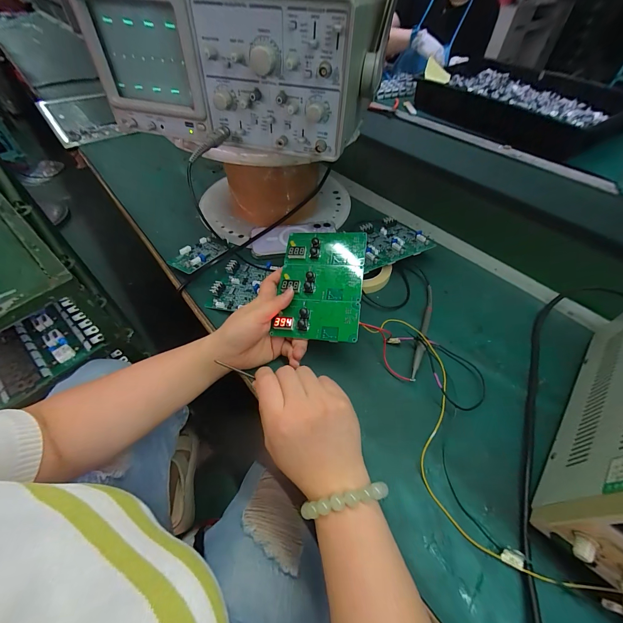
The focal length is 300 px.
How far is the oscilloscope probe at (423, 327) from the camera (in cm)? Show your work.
Opposite edges: (431, 287), (414, 381)
Physical size ≈ 13.0 cm
Apparent size = √((431 - 414)² + (381 - 287)²) = 96 px
Depth = focal length · physical size / apparent size = 300 · 13.0 / 96 = 40.6 cm
